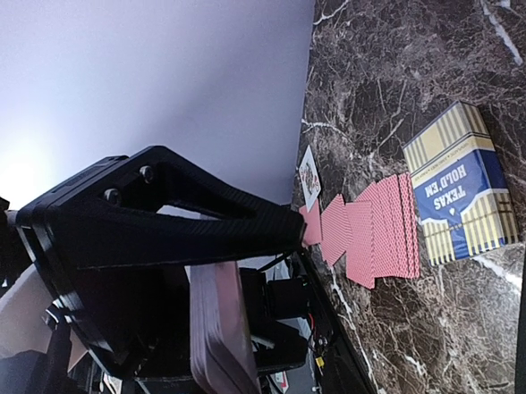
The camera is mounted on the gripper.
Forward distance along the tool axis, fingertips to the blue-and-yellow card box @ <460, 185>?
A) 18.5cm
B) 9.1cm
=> B
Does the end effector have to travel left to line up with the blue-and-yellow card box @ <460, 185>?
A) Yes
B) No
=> B
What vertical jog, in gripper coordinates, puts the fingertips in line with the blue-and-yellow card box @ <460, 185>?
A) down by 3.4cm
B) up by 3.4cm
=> B
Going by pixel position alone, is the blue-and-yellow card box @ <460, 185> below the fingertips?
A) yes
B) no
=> B
